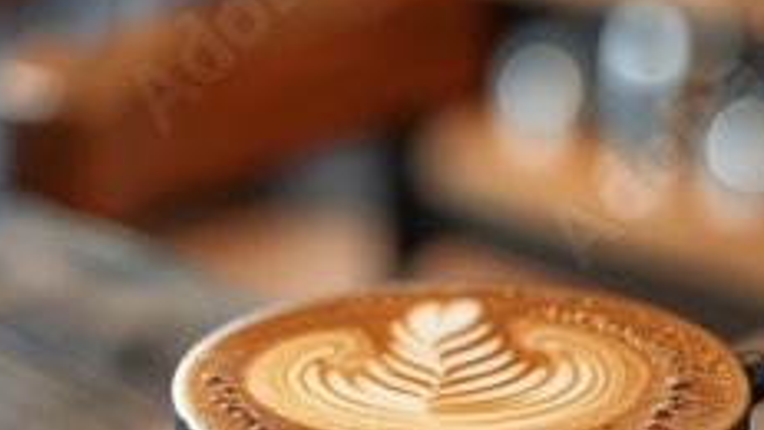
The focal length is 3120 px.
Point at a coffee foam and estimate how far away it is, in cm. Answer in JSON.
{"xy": [461, 388], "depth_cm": 57.9}
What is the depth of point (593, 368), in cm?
58.5
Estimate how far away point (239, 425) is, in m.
0.56
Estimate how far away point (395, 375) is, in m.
0.59
